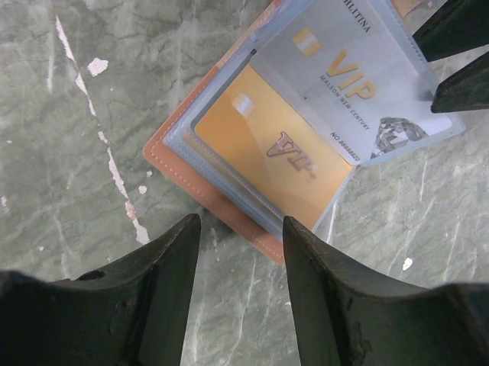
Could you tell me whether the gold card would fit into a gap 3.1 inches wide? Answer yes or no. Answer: Yes.
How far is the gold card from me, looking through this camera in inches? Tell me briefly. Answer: Maybe 5.7 inches.
